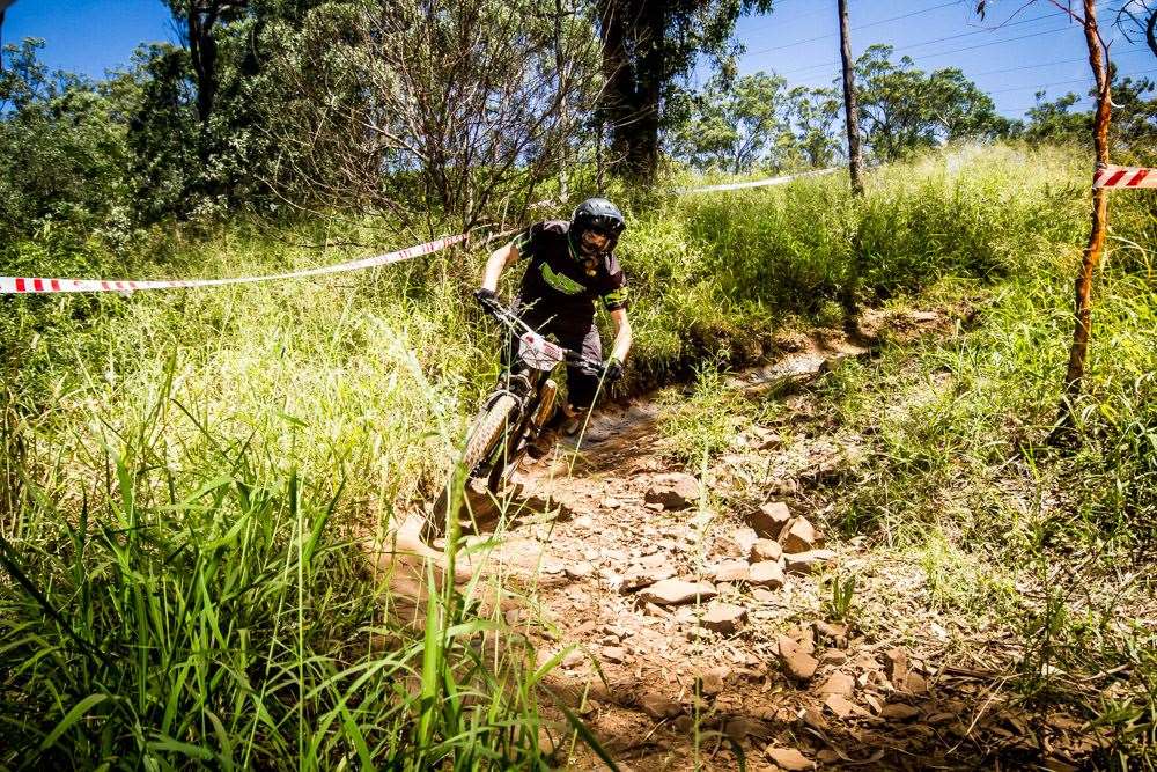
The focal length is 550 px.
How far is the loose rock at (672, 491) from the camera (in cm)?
328.7
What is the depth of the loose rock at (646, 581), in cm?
251.2
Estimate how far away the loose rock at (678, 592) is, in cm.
231.8
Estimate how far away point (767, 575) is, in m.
2.398
